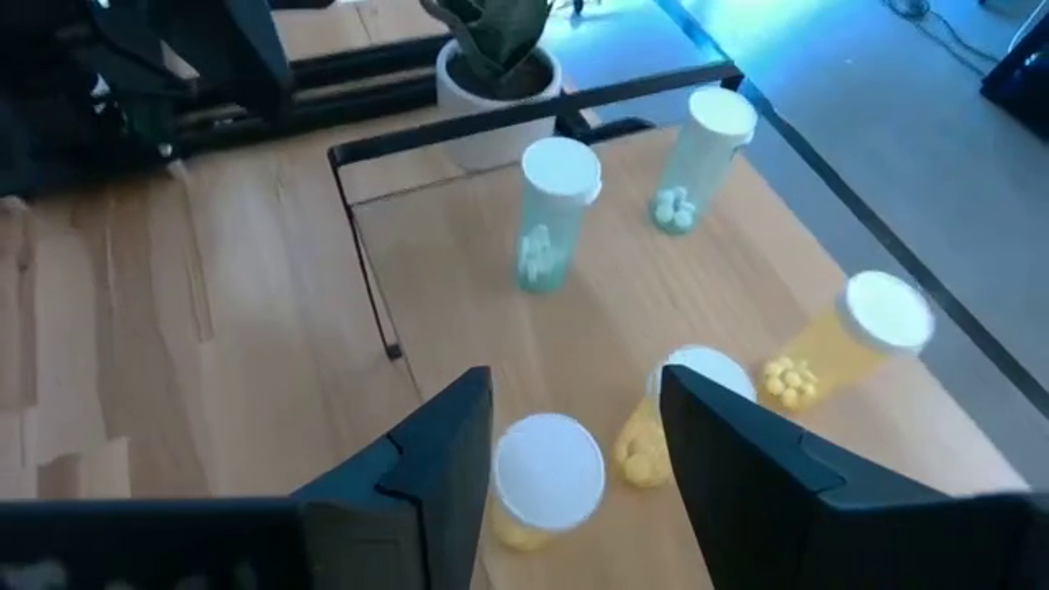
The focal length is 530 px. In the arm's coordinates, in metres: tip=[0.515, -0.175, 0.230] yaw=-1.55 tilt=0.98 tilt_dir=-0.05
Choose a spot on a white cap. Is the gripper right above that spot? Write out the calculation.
White cap: at (548, 466)
Where the gripper would land: (569, 428)
Gap right in the picture ≈ -0.005 m
Gap up in the picture ≈ -0.009 m
Picture right, in the arm's axes = (cos(yaw), sin(yaw)) = (cos(-1.55), sin(-1.55)) = (0.021, -1.000)
Picture up, in the arm's axes = (-sin(yaw), cos(yaw)) = (1.000, 0.021)
Move = gap right · picture right + gap up · picture up = -0.005 · (0.021, -1.000) + (-0.009) · (1.000, 0.021) = (-0.009, 0.005) m
Goal = tip + move = (0.515, -0.175) + (-0.009, 0.005) = (0.506, -0.170) m
Distance to move = √((-0.009)² + 0.005²) = 0.010 m
Lined up (within 0.02 m)? 0.010 < 0.02, so yes
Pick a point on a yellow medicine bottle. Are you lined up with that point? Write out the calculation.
Yellow medicine bottle: at (876, 326)
Where the gripper would land: (569, 428)
Gap right in the picture ≈ 0.092 m
Gap up in the picture ≈ 0.033 m
Picture right, in the arm's axes = (cos(yaw), sin(yaw)) = (cos(-1.55), sin(-1.55)) = (0.021, -1.000)
Picture up, in the arm's axes = (-sin(yaw), cos(yaw)) = (1.000, 0.021)
Move = gap right · picture right + gap up · picture up = 0.092 · (0.021, -1.000) + 0.033 · (1.000, 0.021) = (0.035, -0.091) m
Goal = tip + move = (0.515, -0.175) + (0.035, -0.091) = (0.550, -0.266) m
Distance to move = √(0.035² + (-0.091)²) = 0.097 m
Lined up (within 0.02 m)? 0.097 ≥ 0.02, so no
